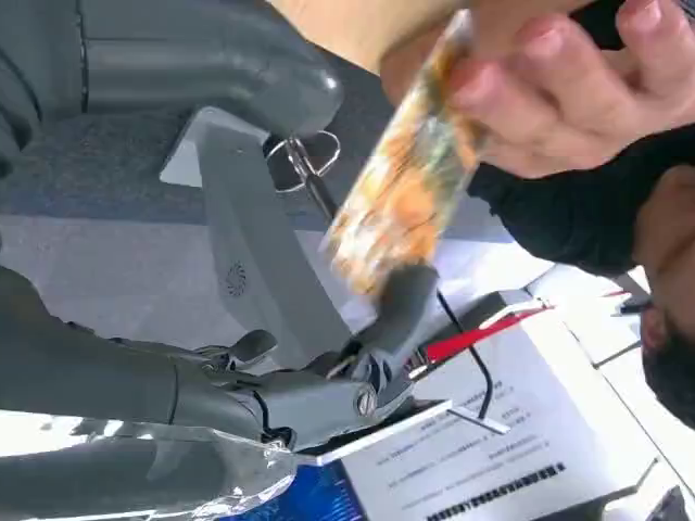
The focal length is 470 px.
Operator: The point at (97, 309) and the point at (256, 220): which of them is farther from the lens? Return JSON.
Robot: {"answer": "point at (97, 309)"}
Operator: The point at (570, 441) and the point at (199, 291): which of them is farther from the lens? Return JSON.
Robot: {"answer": "point at (570, 441)"}
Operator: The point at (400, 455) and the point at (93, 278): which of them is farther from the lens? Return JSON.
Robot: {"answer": "point at (400, 455)"}
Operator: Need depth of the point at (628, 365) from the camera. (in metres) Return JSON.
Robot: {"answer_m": 5.02}
